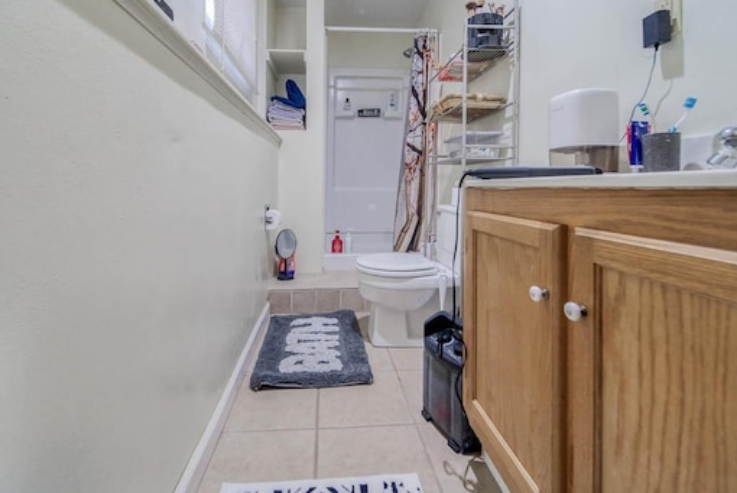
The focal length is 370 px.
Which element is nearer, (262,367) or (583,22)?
(583,22)

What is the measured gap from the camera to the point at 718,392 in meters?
0.43

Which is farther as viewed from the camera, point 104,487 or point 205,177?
point 205,177

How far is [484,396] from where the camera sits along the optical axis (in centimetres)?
96

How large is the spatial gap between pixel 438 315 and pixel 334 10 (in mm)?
2893

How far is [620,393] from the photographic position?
0.55 metres

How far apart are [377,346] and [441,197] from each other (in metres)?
1.21

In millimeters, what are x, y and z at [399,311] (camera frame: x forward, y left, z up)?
(1989, -156, -338)

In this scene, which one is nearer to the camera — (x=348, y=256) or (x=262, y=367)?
(x=262, y=367)

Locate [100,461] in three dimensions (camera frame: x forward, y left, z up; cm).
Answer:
(58, 42, -34)

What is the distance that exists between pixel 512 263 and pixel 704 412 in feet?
1.33

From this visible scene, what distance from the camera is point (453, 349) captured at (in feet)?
4.05

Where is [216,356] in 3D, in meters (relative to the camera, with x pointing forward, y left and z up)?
(1.21, 0.50, -0.36)

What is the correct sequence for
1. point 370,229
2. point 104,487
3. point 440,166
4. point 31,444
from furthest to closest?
point 370,229, point 440,166, point 104,487, point 31,444

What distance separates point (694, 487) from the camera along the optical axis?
462 millimetres

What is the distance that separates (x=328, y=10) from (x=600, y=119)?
2.78 meters

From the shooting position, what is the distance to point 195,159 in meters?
0.98

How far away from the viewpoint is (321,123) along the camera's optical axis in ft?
8.74

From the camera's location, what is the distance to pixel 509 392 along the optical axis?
0.84 meters

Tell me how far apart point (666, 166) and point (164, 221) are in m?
1.14

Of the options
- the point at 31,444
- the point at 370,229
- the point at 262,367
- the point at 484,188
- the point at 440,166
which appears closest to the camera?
the point at 31,444

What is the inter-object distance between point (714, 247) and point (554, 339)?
294 millimetres

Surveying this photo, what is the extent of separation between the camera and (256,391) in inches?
59.2
